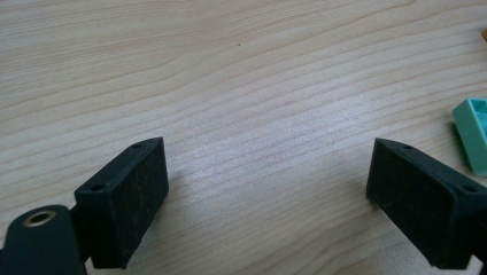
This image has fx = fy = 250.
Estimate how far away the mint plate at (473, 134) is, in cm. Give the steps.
Physical size ≈ 2.7 cm
Opposite edges: (469, 99), (469, 164)
Size in pixels = 164 − 99 = 65 px
Depth = focal length × physical size / size in pixels = 250 × 2.7 / 65 = 10.4 cm
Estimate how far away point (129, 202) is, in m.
0.063
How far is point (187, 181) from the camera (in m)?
0.103
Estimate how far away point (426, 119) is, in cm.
11.7
